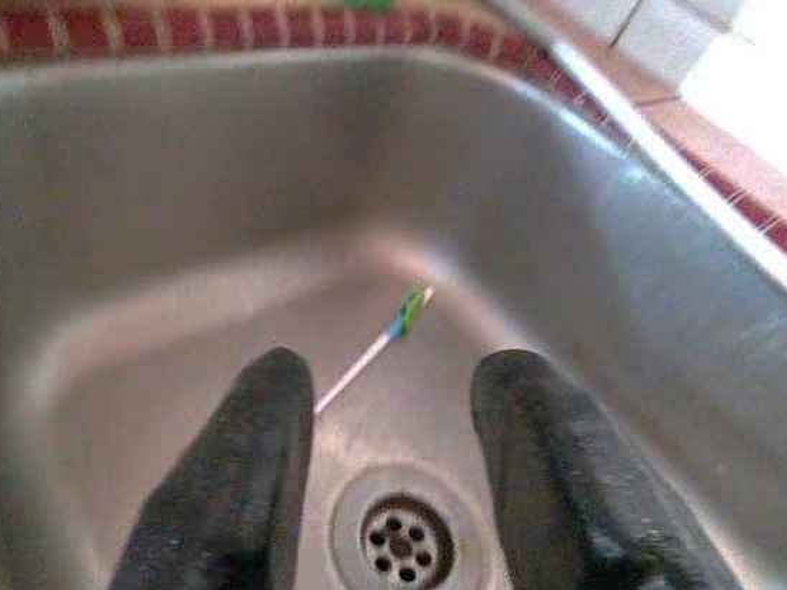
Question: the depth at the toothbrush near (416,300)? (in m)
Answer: about 0.383 m

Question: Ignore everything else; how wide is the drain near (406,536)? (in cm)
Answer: about 4.9 cm

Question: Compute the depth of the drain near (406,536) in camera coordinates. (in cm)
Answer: about 29.8 cm

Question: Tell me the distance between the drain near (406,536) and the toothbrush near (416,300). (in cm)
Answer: about 15.4 cm

